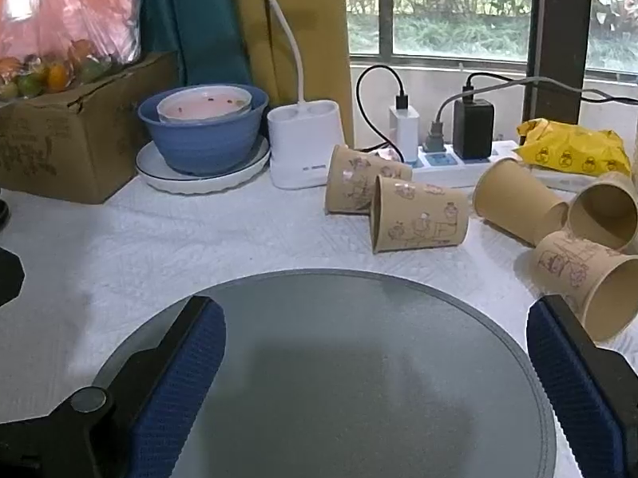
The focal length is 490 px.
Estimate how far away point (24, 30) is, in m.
0.53
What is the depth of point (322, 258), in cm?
45.5
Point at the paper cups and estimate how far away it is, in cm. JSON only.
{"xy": [421, 214], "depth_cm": 43.8}
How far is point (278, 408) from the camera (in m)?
0.29
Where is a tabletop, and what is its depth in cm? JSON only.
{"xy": [192, 238], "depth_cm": 47.8}
